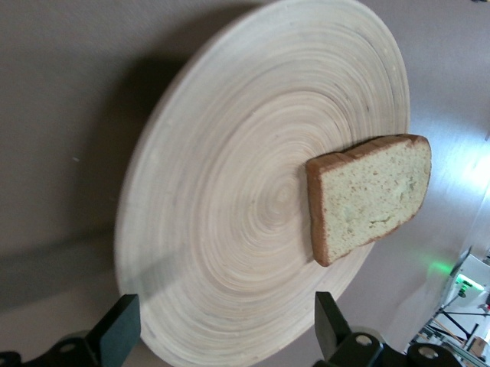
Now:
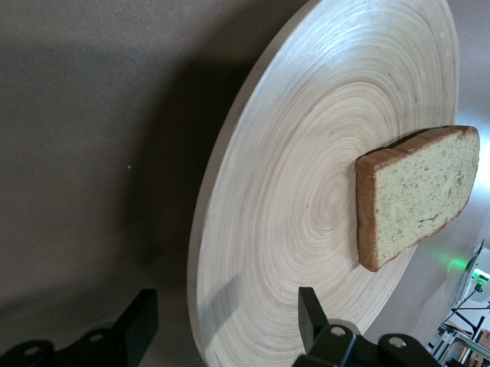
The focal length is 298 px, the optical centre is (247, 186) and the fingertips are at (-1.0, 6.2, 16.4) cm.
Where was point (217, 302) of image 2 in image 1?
[147, 277]
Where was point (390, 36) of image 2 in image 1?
[331, 51]
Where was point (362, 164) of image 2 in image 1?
[310, 166]
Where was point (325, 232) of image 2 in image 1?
[274, 226]
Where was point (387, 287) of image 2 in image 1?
[341, 282]
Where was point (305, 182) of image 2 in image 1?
[249, 180]
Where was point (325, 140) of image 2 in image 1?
[269, 142]
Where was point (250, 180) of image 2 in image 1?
[182, 175]
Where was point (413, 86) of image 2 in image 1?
[362, 96]
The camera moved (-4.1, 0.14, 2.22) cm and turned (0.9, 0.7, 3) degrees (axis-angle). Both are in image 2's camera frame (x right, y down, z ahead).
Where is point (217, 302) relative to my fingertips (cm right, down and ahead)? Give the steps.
Same point in image 1: (147, 277)
Lens distortion: small
Corrected for the turn = (147, 277) rotated by (-0.9, -0.7, -3) degrees = (147, 288)
Parallax in x = 147 - 217 = -70 px
Pixels from centre = 147 - 247 = -100 px
Depth = (focal length * move right - pixels from centre * move ahead) / parallax = (298 * (-4.1) - (-100) * 2.22) / (-70) = (-1221.8 - (-222)) / (-70) = -999.8 / (-70) = 14.3 cm
Right of the camera = (x - centre x) * depth / focal length = (217 - 247) * 14.3 / 298 = -1.4 cm
Down from the camera = (y - centre y) * depth / focal length = (302 - 186) * 14.3 / 298 = 5.6 cm
From the fingertips = (right, down, depth) - fingertips = (-1.4, 5.6, 14.3) - (-1.0, 6.2, 16.4) = (-0.4, -0.6, -2.1) cm
Would closing now pinch that exact spot? yes
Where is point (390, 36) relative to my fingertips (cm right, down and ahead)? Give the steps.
Same point in image 1: (331, 51)
Lens distortion: small
Corrected for the turn = (331, 51) rotated by (-0.9, -0.7, -3) degrees = (320, 53)
Parallax in x = 320 - 390 = -70 px
Pixels from centre = 320 - 247 = 73 px
Depth = (focal length * move right - pixels from centre * move ahead) / parallax = (298 * (-4.1) - 73 * 2.22) / (-70) = (-1221.8 - 162.06) / (-70) = -1383.86 / (-70) = 19.8 cm
Right of the camera ≈ 9.6 cm
Down from the camera ≈ -10.2 cm
From the fingertips = (right, down, depth) - fingertips = (9.6, -10.2, 19.8) - (-1.0, 6.2, 16.4) = (10.6, -16.4, 3.4) cm
Would closing now pinch that exact spot? no
